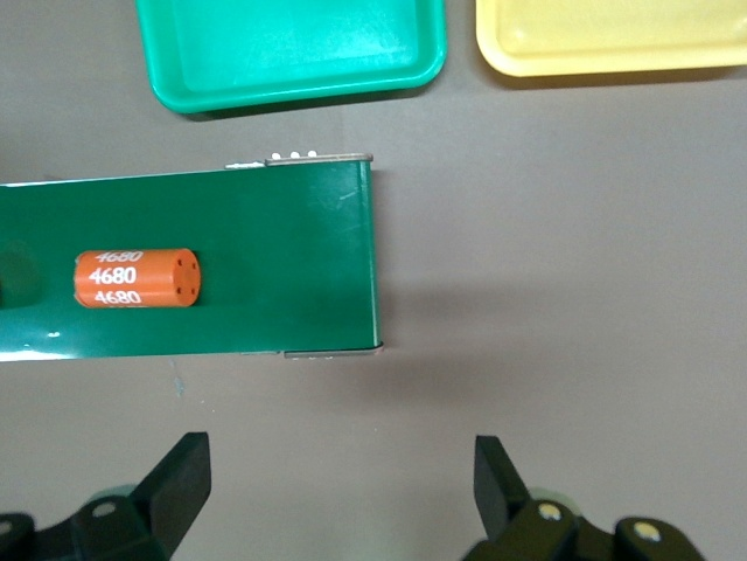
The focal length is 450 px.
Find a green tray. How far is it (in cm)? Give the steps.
Position in the image: (278, 233)
Edges: (181, 174), (190, 352)
Size in the image = √((190 - 181)² + (352 - 174)²) = 178 px
Physical size ≈ 14.4 cm
Depth = focal length × physical size / size in the image = 450 × 14.4 / 178 = 36.4 cm
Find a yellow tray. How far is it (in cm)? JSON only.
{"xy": [528, 37], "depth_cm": 38.1}
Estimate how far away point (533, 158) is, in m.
0.40
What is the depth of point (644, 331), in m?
0.42
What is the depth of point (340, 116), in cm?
40.4
